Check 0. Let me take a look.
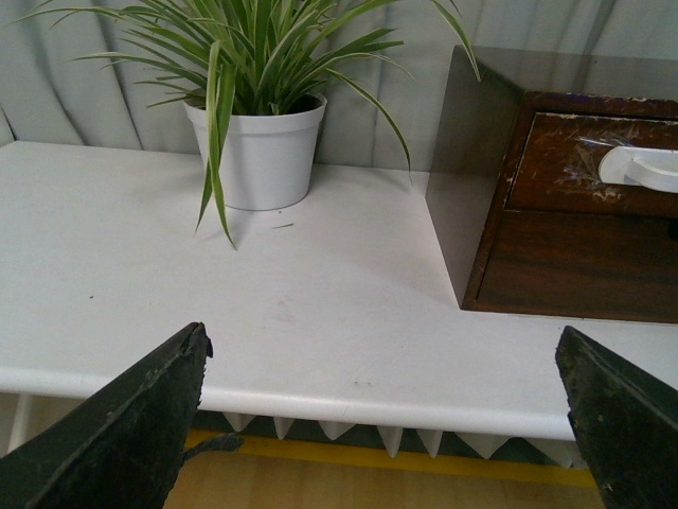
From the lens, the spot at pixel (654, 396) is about 7.4 centimetres away.
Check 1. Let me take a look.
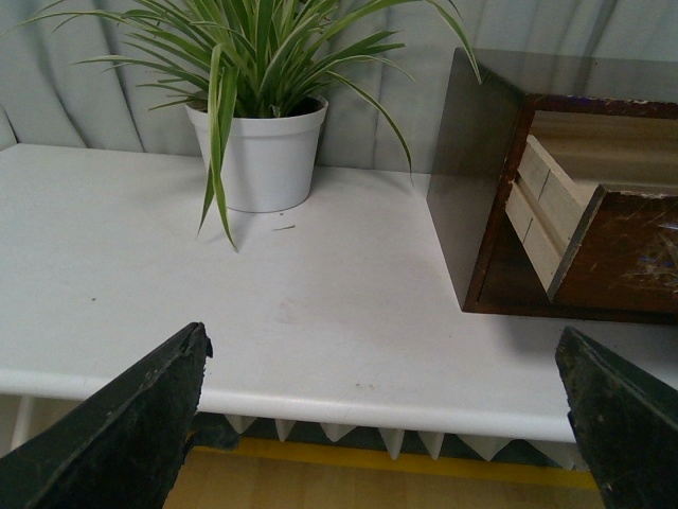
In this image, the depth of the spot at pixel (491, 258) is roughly 37.4 centimetres.
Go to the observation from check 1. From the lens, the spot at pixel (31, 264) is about 44.0 centimetres away.
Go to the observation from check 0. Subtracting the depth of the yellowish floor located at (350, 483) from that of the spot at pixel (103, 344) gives -67.4 centimetres.
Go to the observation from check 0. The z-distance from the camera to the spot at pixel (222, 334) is 37.0 centimetres.
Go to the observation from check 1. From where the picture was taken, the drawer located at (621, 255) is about 22.7 centimetres away.
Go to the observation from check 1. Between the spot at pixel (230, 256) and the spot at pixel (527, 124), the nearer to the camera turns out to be the spot at pixel (527, 124).
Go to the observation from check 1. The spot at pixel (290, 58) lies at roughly 48.7 centimetres from the camera.
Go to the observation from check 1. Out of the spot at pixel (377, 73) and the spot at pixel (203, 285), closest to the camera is the spot at pixel (203, 285).
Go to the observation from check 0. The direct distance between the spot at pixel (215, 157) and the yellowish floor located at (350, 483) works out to 89.8 centimetres.
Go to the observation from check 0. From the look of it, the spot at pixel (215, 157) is 42.1 centimetres from the camera.
